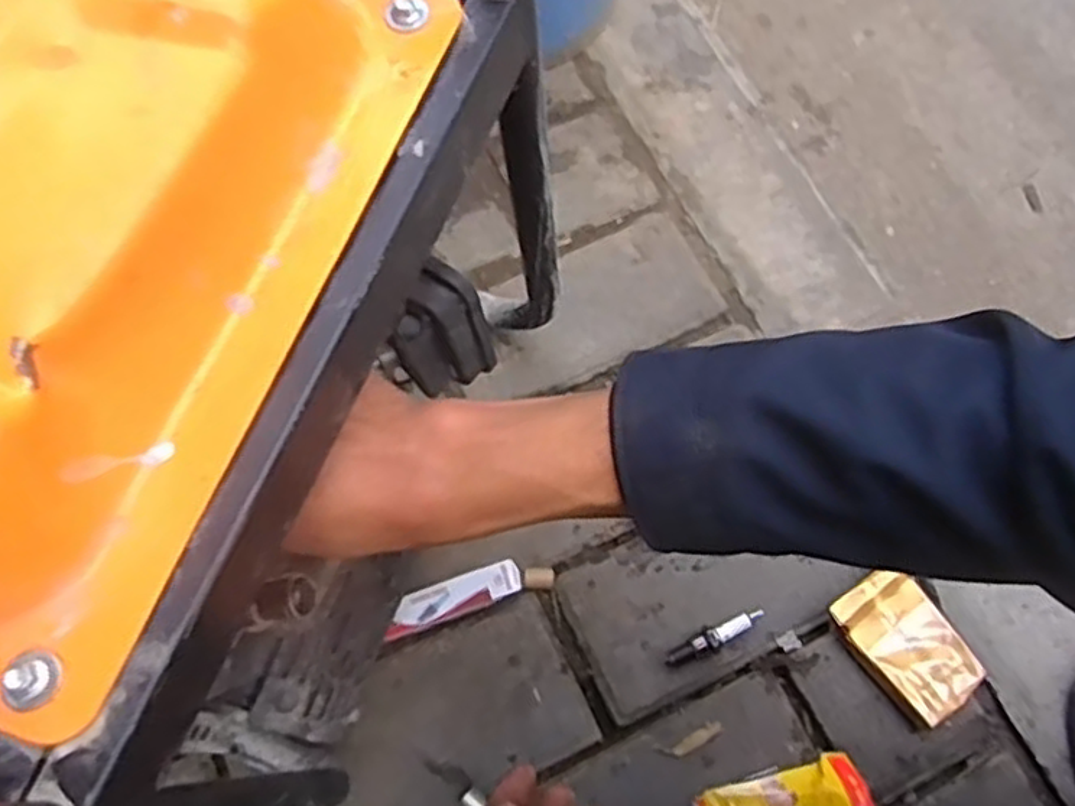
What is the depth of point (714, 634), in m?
0.624
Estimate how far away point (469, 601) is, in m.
0.622
